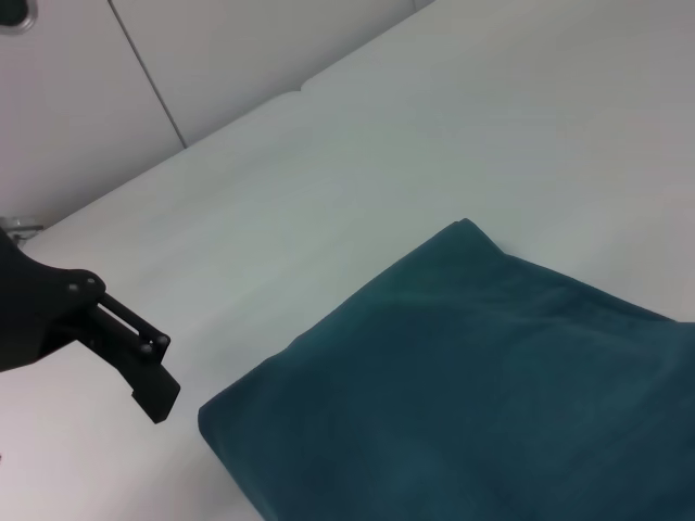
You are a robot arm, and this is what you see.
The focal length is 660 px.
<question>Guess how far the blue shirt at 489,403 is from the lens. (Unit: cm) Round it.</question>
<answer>37cm</answer>
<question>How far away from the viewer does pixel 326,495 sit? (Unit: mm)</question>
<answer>354mm</answer>
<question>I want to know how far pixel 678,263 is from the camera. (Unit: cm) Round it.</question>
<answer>40cm</answer>
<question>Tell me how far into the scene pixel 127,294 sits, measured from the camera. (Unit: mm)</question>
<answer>578mm</answer>
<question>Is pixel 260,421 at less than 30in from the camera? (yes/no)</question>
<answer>Yes</answer>
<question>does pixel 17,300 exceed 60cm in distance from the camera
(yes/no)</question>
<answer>No</answer>
